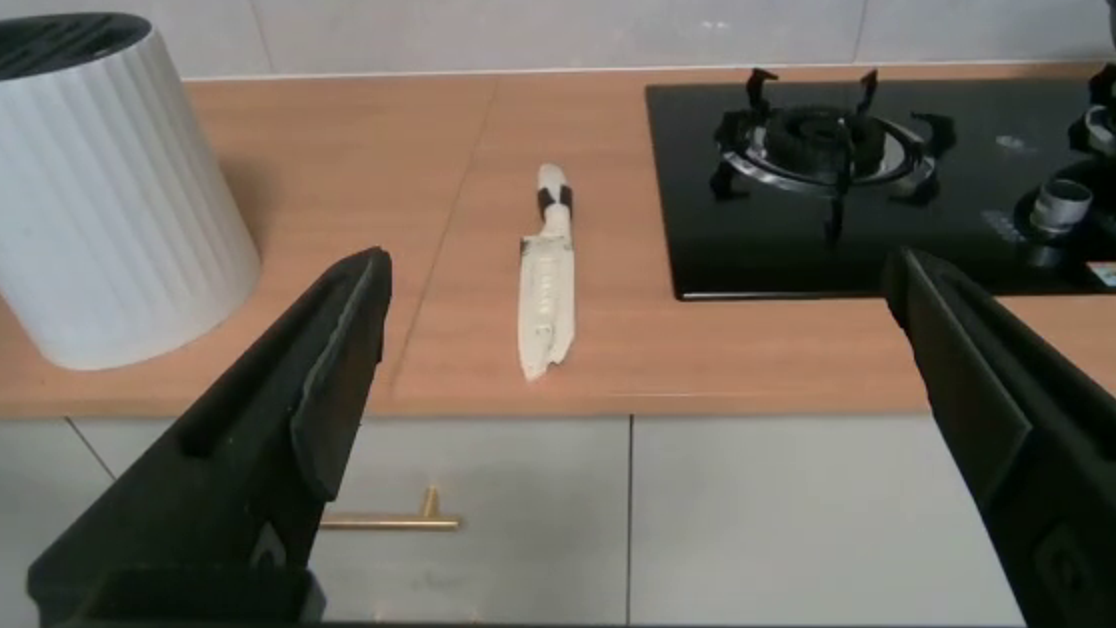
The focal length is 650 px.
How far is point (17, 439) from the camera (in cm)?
47.3
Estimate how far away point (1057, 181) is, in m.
0.550
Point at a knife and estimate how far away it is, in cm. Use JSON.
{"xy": [549, 295], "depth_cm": 46.3}
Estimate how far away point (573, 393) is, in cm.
42.5
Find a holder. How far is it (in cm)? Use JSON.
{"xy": [87, 181], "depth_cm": 38.5}
